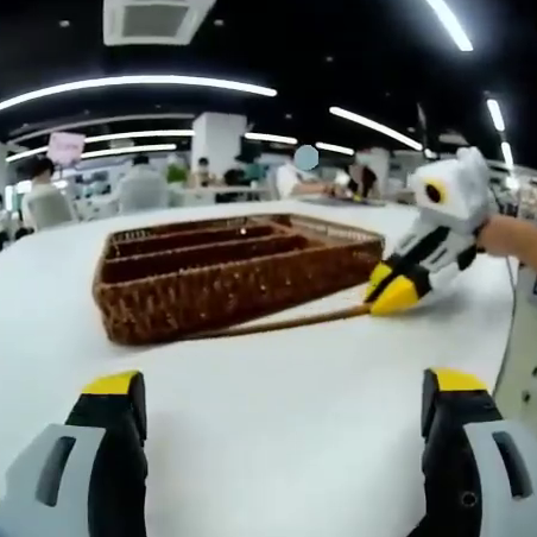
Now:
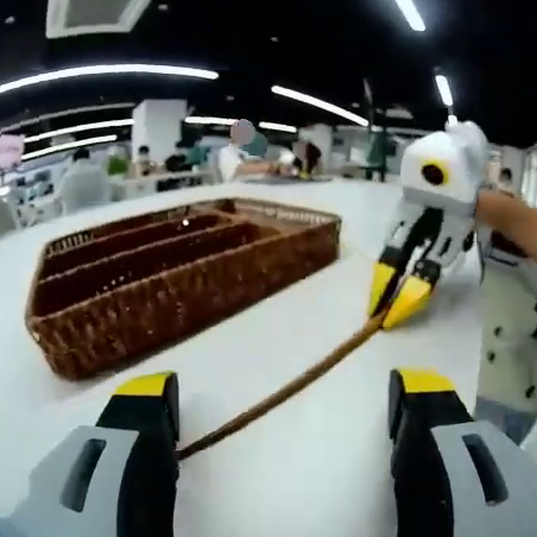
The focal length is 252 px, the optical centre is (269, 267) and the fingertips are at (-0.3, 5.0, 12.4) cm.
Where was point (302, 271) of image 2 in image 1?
[344, 282]
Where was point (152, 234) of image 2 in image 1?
[211, 237]
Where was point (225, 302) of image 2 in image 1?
[272, 299]
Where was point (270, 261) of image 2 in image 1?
[315, 269]
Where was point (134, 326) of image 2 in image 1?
[189, 307]
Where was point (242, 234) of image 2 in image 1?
[294, 245]
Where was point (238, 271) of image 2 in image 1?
[286, 274]
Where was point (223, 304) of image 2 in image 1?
[271, 301]
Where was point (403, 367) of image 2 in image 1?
[437, 367]
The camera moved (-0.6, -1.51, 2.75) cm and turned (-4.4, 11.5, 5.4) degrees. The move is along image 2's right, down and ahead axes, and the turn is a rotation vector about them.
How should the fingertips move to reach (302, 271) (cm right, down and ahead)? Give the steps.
In image 1: (344, 282)
Lens distortion: small
With the camera's turn undone = (344, 282) rotated by (4.4, -11.5, -5.4) degrees = (292, 258)
Parallax in y = 258 - 271 = -13 px
Pixels from centre = 258 - 267 = -9 px
Depth = (focal length × move down - pixels from centre × move ahead) / parallax = (252 × (-1.51) - (-9) × 2.75) / (-13) = (-380.52 - (-24.75)) / (-13) = -355.77 / (-13) = 27.4 cm
Right of the camera = (x - centre x) × depth / focal length = (302 - 269) × 27.4 / 252 = 3.6 cm
Down from the camera = (y - centre y) × depth / focal length = (271 - 267) × 27.4 / 252 = 0.4 cm
From the fingertips = (right, down, depth) - fingertips = (3.6, 0.4, 27.4) - (-0.3, 5.0, 12.4) = (3.9, -4.6, 15.0) cm
Between the fingers? no
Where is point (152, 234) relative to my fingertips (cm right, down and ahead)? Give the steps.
In image 1: (211, 237)
Lens distortion: too large to triangulate
Estimated depth ≈ 30.5 cm
Right of the camera ≈ -15.5 cm
Down from the camera ≈ -4.4 cm
From the fingertips = (right, down, depth) - fingertips = (-15.5, -4.4, 30.5) - (-0.3, 5.0, 12.4) = (-15.2, -9.4, 18.1) cm
Between the fingers? no
